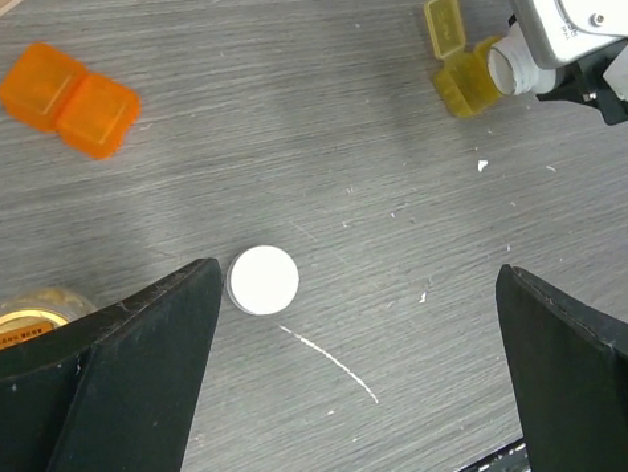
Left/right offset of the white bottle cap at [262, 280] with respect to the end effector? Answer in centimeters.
I'd say 5.5 centimeters to the left.
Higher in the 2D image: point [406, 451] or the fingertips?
In the 2D image, the fingertips appear higher than point [406, 451].
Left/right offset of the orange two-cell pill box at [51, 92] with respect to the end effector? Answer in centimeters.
I'd say 15.2 centimeters to the left.
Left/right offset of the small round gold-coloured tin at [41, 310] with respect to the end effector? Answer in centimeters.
I'd say 11.2 centimeters to the left.
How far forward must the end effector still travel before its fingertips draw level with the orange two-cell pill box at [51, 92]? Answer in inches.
It's 4.9 inches.
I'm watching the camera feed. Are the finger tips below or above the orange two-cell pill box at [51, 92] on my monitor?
The finger tips appear below the orange two-cell pill box at [51, 92] in the photo.
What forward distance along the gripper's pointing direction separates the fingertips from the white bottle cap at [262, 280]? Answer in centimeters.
Roughly 7.4 centimeters.
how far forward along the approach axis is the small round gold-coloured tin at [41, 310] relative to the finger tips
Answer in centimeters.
0.7 centimeters forward.
